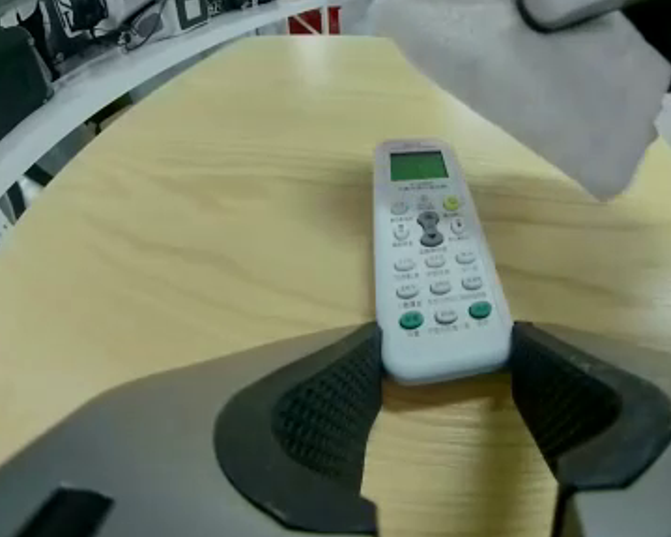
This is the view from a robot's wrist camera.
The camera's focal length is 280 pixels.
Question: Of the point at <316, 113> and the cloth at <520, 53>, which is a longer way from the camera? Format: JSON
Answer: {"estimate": "point at <316, 113>"}

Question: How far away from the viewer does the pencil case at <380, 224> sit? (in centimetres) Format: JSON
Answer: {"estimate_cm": null}

